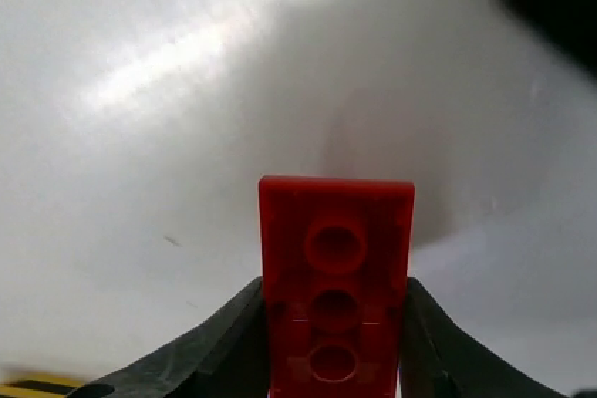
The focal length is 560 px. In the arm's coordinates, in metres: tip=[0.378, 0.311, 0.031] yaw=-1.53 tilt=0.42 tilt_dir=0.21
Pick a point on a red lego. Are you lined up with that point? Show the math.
Red lego: pixel (336, 297)
Where the gripper would land: (336, 292)
Error right in the image ≈ 0.002 m
Error up in the image ≈ 0.011 m
Image right, in the arm's axes = (cos(yaw), sin(yaw)) = (cos(-1.53), sin(-1.53)) = (0.041, -0.999)
Image up, in the arm's axes = (-sin(yaw), cos(yaw)) = (0.999, 0.041)
Move = error right × image right + error up × image up = 0.002 × (0.041, -0.999) + 0.011 × (0.999, 0.041) = (0.011, -0.002) m
Target = tip + move = (0.378, 0.311) + (0.011, -0.002) = (0.389, 0.309) m
Length of the move = √(0.011² + (-0.002)²) = 0.011 m
Lined up (within 0.02 m)? 0.011 < 0.02, so yes
